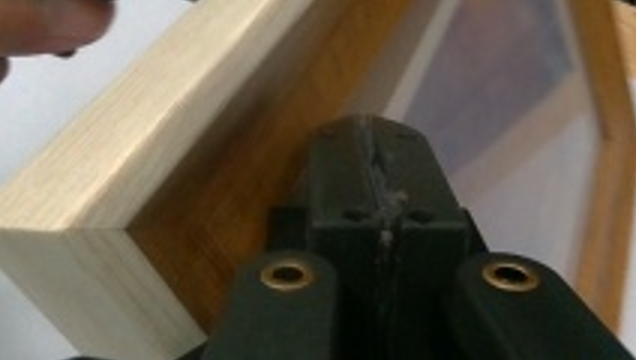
(1) Depth estimate for point (166, 172), please. Answer in a sentence.
Solution: It's about 83 millimeters away.
(2) Give the depth of point (424, 277) relative to the camera. Tell me briefly.
Solution: Approximately 79 millimeters.
(3) Are the camera and point (610, 250) less than 570 millimeters apart? (yes/no)
Solution: Yes.
(4) Say the depth of point (385, 232). Answer in a sentence.
Solution: That's 79 millimeters.
